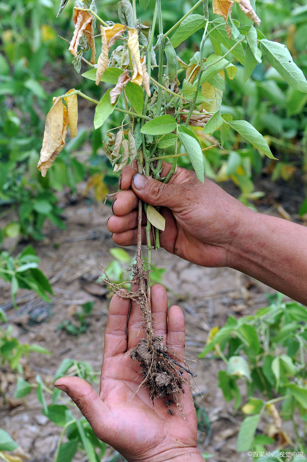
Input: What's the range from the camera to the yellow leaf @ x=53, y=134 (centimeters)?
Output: 49.5 cm.
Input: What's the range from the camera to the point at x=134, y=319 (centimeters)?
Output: 63.8 cm.
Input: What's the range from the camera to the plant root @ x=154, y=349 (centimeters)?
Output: 57.9 cm.
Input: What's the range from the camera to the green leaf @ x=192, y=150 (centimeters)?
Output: 47.8 cm.
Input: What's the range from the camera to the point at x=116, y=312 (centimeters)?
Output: 62.8 cm.
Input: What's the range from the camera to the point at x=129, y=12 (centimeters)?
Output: 52.7 cm.
